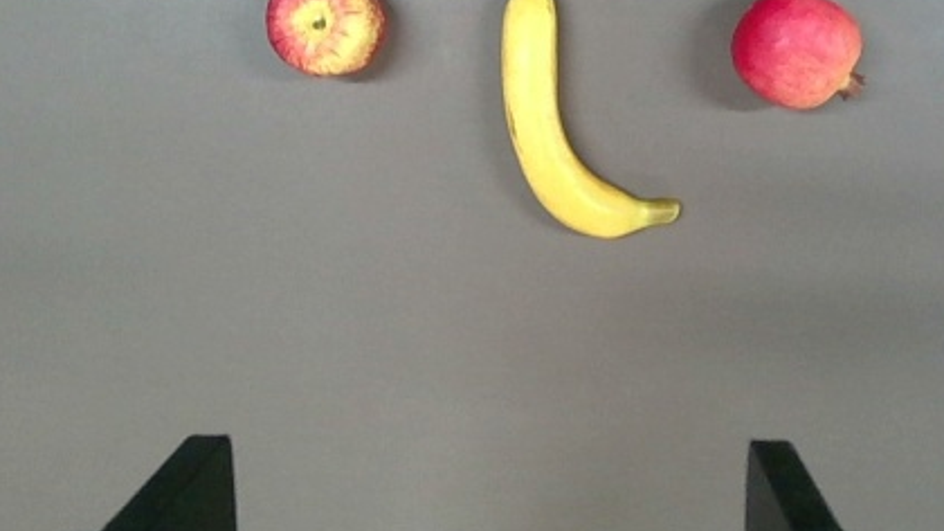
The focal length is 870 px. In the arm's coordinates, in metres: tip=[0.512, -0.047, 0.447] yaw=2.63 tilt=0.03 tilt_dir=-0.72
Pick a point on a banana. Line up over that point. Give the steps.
Banana: at (590, 203)
Where the gripper would land: (549, 198)
Gap right in the picture: about 0.028 m
Gap up in the picture: about -0.004 m
Picture right, in the arm's axes = (cos(yaw), sin(yaw)) = (cos(2.63), sin(2.63)) = (-0.872, 0.490)
Picture up, in the arm's axes = (-sin(yaw), cos(yaw)) = (-0.490, -0.872)
Move = gap right * picture right + gap up * picture up = 0.028 * (-0.872, 0.490) + (-0.004) * (-0.490, -0.872) = (-0.022, 0.017) m
New position = tip + move = (0.512, -0.047) + (-0.022, 0.017) = (0.490, -0.030) m
Length of the move = sqrt((-0.022)^2 + 0.017^2) = 0.028 m
Lined up before the move (within 0.02 m)? 0.028 >= 0.02, so no
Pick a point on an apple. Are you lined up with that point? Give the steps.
Apple: at (324, 10)
Where the gripper would land: (549, 198)
Gap right in the picture: about -0.136 m
Gap up in the picture: about 0.124 m
Picture right, in the arm's axes = (cos(yaw), sin(yaw)) = (cos(2.63), sin(2.63)) = (-0.872, 0.490)
Picture up, in the arm's axes = (-sin(yaw), cos(yaw)) = (-0.490, -0.872)
Move = gap right * picture right + gap up * picture up = -0.136 * (-0.872, 0.490) + 0.124 * (-0.490, -0.872) = (0.058, -0.175) m
New position = tip + move = (0.512, -0.047) + (0.058, -0.175) = (0.570, -0.222) m
Length of the move = sqrt(0.058^2 + (-0.175)^2) = 0.184 m
Lined up (within 0.02 m)? 0.184 >= 0.02, so no
